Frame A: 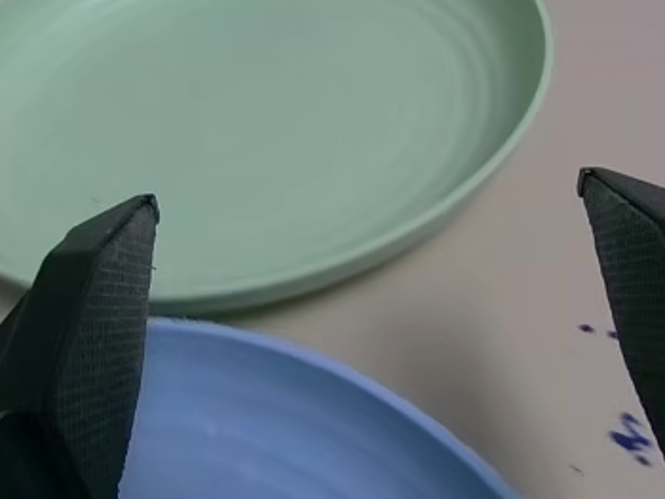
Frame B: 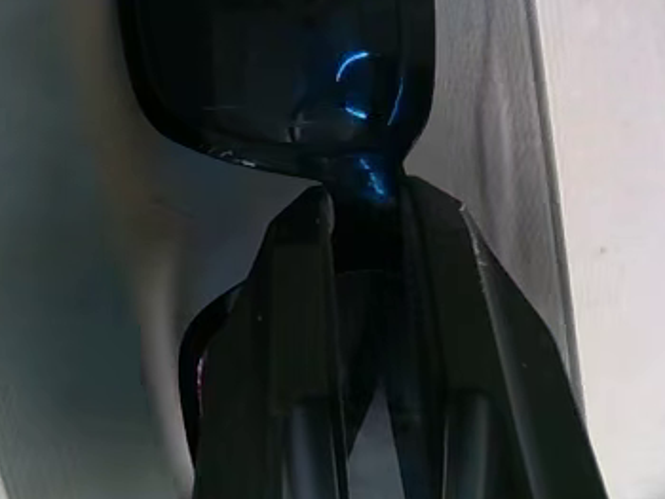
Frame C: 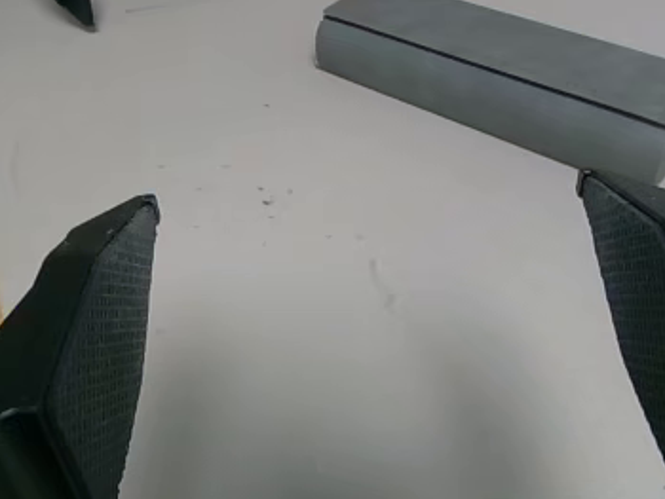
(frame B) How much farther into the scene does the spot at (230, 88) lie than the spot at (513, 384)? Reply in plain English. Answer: About 3 centimetres further away.
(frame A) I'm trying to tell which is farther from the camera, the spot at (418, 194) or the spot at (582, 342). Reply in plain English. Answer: Probably the spot at (418, 194).
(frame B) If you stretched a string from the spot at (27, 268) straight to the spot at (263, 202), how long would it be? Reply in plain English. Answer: About 4 centimetres.
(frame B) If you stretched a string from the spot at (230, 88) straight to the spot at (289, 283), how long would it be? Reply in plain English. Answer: Straight line: 4 centimetres.
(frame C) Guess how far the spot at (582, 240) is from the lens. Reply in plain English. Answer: The camera is 25 centimetres from the spot at (582, 240).
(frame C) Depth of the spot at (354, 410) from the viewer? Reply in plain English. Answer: I'd say 20 centimetres.
